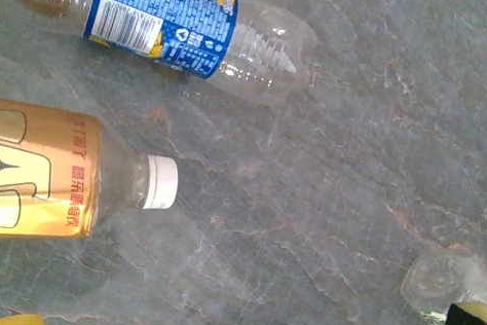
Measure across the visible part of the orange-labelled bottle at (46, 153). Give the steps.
Actual span ≈ 6.1 cm
Endpoints: (46, 107), (46, 237)
Apparent span = 237 - 107 = 130 px
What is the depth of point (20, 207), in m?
0.174
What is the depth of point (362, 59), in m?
0.362
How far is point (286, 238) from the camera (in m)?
0.310
